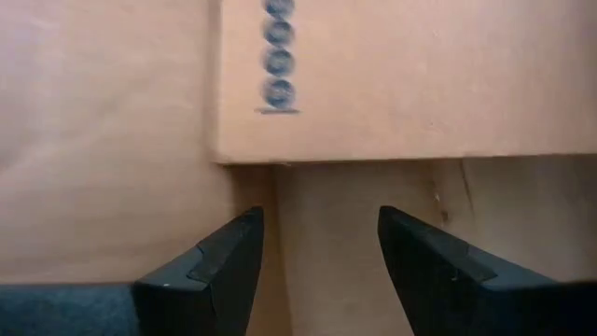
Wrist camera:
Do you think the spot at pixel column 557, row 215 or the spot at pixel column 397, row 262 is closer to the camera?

the spot at pixel column 397, row 262

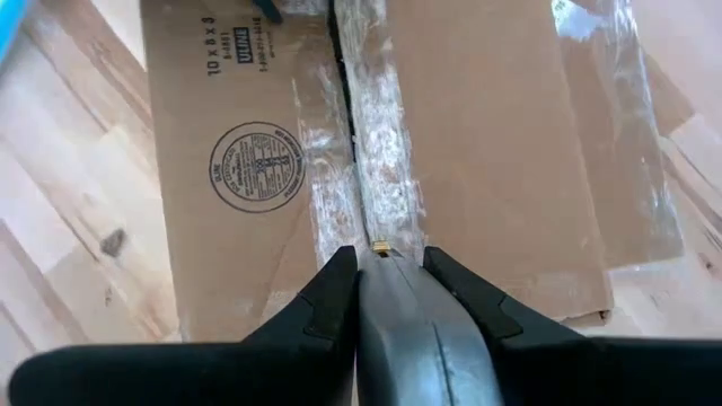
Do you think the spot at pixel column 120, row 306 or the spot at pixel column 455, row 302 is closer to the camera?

the spot at pixel column 455, row 302

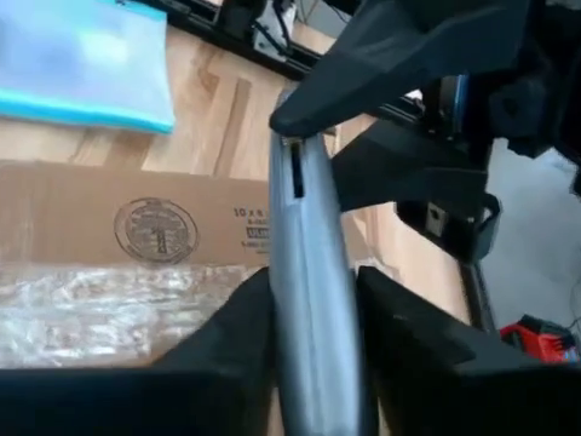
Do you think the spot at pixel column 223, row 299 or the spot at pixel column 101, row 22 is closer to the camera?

the spot at pixel column 223, row 299

